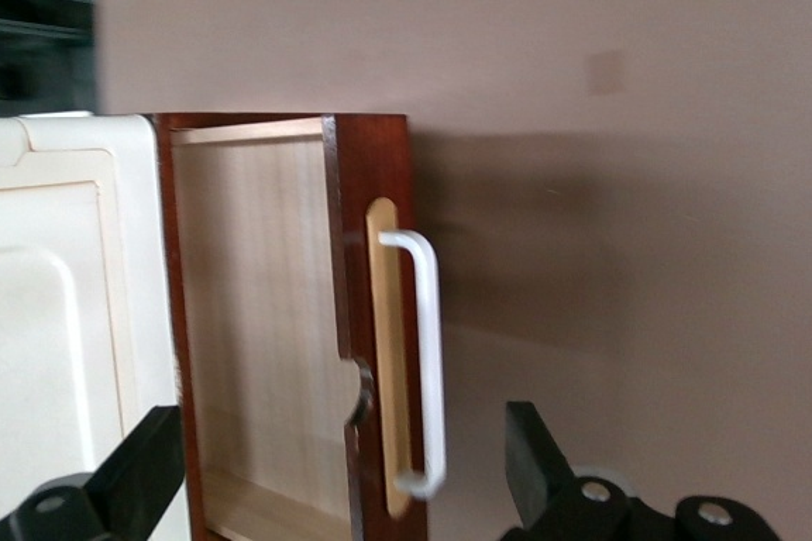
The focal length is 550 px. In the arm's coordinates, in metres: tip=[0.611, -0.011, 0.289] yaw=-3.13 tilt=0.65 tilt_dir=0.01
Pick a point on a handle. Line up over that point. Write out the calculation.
Handle: at (422, 485)
Spot straight below the gripper: (606, 225)
Offset right in the picture ≈ -0.068 m
Offset up in the picture ≈ -0.154 m
Picture right, in the arm's axes = (cos(yaw), sin(yaw)) = (cos(-3.13), sin(-3.13)) = (-1.000, -0.012)
Picture up, in the arm's axes = (-sin(yaw), cos(yaw)) = (0.012, -1.000)
Move = offset right × picture right + offset up × picture up = -0.068 × (-1.000, -0.012) + (-0.154) × (0.012, -1.000) = (0.066, 0.155) m
Goal = tip + move = (0.611, -0.011) + (0.066, 0.155) = (0.677, 0.144) m
Length of the move = √(0.066² + 0.155²) = 0.168 m
Lined up already (within 0.02 m)? 0.168 ≥ 0.02, so no
